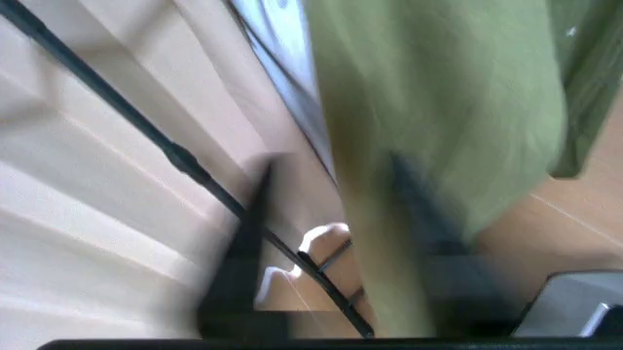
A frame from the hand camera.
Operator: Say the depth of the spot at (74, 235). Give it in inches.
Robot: 27 in
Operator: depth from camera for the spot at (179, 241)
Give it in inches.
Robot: 33 in
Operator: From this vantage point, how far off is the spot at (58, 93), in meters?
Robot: 0.55 m
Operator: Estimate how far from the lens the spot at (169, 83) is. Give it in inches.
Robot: 26 in
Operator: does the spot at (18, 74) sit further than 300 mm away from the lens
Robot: yes
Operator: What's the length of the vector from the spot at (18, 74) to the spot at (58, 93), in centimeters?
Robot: 6 cm
